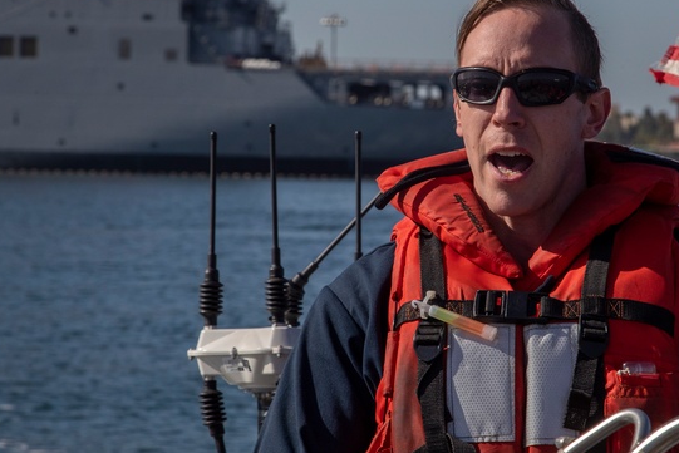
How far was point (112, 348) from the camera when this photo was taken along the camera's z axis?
21.7 metres

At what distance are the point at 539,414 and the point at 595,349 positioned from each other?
0.51 feet

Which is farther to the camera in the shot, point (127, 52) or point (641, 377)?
point (127, 52)

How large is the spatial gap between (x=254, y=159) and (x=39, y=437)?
181 ft

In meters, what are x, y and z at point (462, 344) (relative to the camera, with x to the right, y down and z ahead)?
(0.22, 0.22, 2.73)

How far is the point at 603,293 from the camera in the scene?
271 cm

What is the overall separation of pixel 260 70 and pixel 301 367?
65812 millimetres

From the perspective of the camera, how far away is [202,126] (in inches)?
2719

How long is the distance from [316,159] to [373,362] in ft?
219

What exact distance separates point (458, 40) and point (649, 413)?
2.66 feet

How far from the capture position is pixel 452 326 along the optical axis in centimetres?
274

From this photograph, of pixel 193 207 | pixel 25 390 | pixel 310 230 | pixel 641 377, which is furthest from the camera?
pixel 193 207

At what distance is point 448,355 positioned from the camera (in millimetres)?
2738

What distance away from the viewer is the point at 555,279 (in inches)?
110

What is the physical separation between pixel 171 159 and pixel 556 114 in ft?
224

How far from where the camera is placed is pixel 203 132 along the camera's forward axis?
229ft

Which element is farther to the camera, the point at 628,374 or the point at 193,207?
the point at 193,207

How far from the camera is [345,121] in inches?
2687

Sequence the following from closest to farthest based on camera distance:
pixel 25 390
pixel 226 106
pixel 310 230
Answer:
pixel 25 390
pixel 310 230
pixel 226 106

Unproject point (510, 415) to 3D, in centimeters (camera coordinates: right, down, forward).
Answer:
(31, 34, 270)

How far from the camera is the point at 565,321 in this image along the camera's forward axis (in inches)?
107

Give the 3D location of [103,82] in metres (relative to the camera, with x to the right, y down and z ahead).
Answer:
(-10.87, -6.66, 69.91)

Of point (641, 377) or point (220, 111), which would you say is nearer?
point (641, 377)
